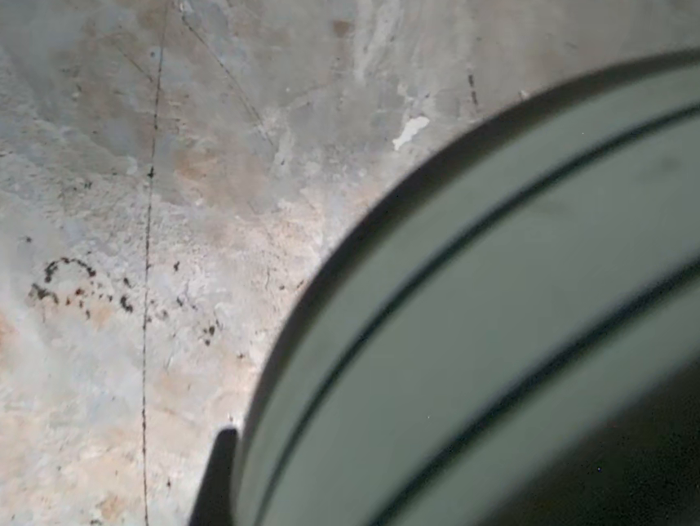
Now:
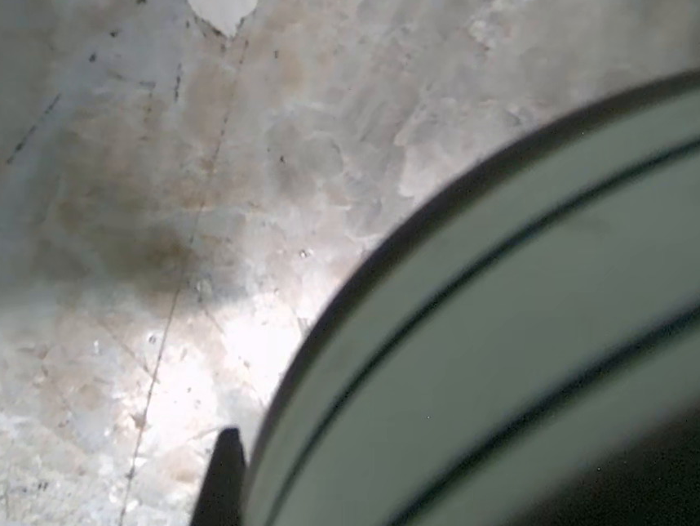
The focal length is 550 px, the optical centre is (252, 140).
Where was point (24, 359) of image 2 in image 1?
[63, 78]
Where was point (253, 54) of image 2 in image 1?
out of view
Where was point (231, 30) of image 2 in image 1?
out of view
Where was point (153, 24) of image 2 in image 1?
out of view
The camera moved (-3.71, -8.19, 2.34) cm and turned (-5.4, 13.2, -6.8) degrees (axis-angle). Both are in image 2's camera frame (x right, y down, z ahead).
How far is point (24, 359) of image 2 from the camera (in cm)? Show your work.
In image 1: (63, 78)
Lens distortion: small, but non-square pixels can throw off triangulation
Depth ≈ 11.6 cm
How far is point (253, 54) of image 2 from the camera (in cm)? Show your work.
In image 1: out of view, so can't triangulate
Depth ≈ 10.9 cm
